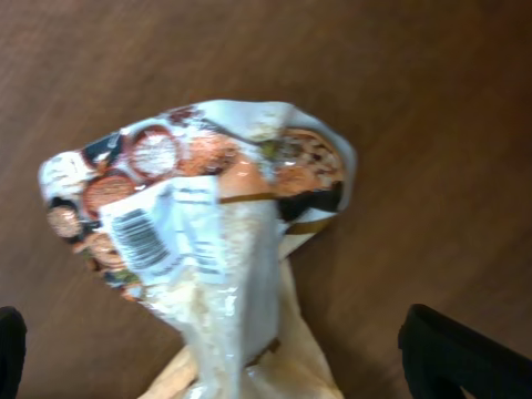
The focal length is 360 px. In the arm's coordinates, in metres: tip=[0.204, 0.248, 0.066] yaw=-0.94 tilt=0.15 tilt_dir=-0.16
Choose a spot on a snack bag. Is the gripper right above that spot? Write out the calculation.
Snack bag: pixel (178, 200)
Spot straight below the gripper: (212, 254)
Offset right in the picture ≈ -0.012 m
Offset up in the picture ≈ 0.020 m
Picture right, in the arm's axes = (cos(yaw), sin(yaw)) = (cos(-0.94), sin(-0.94)) = (0.590, -0.808)
Picture up, in the arm's axes = (-sin(yaw), cos(yaw)) = (0.808, 0.590)
Move = offset right × picture right + offset up × picture up = -0.012 × (0.590, -0.808) + 0.020 × (0.808, 0.590) = (0.009, 0.021) m
Goal = tip + move = (0.204, 0.248) + (0.009, 0.021) = (0.213, 0.269) m
Distance to move = √(0.009² + 0.021²) = 0.023 m
Lined up (within 0.02 m)? 0.023 ≥ 0.02, so no
